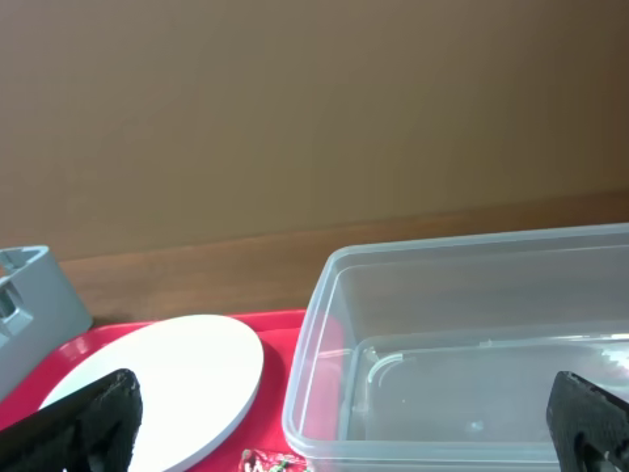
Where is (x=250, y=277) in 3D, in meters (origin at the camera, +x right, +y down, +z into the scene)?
(-0.078, 0.052, 0.542)

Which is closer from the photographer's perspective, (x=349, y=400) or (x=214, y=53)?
(x=349, y=400)

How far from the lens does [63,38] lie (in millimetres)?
555

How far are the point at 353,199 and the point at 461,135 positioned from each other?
17.1 centimetres

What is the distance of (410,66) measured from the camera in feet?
1.704

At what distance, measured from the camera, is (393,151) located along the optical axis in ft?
1.866

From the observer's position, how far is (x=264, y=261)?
1.879ft

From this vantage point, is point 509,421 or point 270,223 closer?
point 509,421

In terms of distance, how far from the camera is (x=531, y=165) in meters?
0.554

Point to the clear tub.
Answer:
[520,327]

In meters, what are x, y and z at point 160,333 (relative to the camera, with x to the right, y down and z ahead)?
(-0.150, 0.095, 0.427)

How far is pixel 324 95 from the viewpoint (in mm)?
548

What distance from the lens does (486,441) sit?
27.1 centimetres

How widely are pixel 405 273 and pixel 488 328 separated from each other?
3.56 inches

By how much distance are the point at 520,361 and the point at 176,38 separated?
527 millimetres

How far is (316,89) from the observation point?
1.791 feet

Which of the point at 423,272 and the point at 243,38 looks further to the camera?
the point at 243,38

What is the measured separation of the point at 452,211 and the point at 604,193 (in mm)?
209

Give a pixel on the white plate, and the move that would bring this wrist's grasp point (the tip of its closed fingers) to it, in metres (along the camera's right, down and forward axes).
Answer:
(165, 380), offset (-0.138, 0.094, 0.293)
